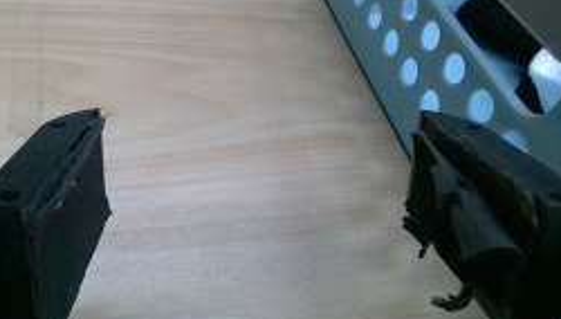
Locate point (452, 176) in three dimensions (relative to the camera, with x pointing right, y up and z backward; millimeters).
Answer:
(29, -3, -89)

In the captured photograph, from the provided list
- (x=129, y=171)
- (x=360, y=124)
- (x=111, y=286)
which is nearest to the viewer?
(x=111, y=286)

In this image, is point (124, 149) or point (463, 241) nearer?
point (463, 241)

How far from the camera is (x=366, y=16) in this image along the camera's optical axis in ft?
0.639

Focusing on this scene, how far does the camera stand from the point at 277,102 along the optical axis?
18.3 cm

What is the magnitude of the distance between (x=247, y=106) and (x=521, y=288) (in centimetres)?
11.8

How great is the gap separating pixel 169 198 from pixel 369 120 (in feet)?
0.279

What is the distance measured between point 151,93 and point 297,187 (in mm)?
61

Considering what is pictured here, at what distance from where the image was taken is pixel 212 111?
0.171 metres

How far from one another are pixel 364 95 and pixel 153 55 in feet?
0.278

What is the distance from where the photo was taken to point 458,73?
15.2cm

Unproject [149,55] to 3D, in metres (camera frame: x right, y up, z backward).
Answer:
(-0.050, 0.040, -0.179)

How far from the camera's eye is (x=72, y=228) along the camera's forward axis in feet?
0.261

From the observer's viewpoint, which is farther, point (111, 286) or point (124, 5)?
point (124, 5)

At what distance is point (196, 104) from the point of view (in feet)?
0.560

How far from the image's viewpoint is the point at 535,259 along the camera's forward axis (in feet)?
0.239

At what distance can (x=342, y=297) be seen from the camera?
14.3 centimetres

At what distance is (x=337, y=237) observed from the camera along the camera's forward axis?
155 mm

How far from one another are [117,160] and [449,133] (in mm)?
98

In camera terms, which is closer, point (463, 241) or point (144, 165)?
point (463, 241)

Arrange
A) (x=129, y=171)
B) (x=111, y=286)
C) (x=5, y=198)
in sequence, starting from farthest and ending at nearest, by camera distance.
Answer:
(x=129, y=171) → (x=111, y=286) → (x=5, y=198)

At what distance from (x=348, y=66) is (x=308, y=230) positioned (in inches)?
3.31

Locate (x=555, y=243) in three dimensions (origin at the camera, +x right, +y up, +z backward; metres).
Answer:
(0.037, -0.011, -0.072)
